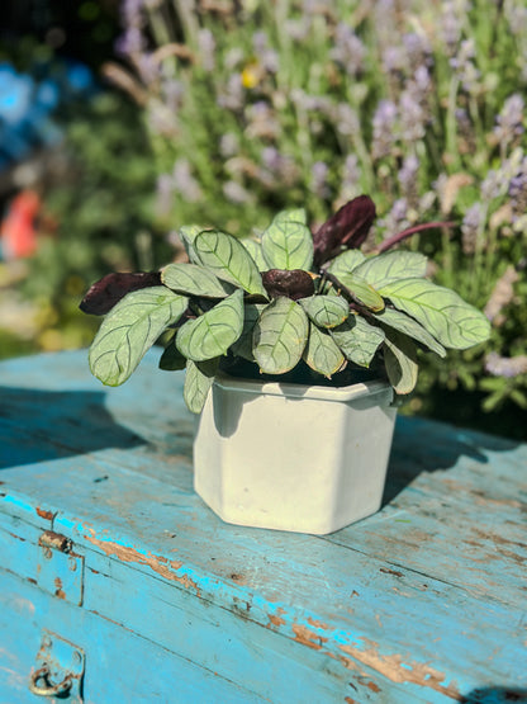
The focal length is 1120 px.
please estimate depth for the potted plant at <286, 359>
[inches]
around 26.7 inches
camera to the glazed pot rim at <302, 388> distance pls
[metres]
around 0.699 metres
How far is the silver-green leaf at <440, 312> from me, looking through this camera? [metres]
around 0.708 metres
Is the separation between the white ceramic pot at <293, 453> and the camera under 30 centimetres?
no
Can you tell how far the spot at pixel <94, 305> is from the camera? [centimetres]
around 72.0 centimetres
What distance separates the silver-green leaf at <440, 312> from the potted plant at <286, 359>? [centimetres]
around 10.6 centimetres
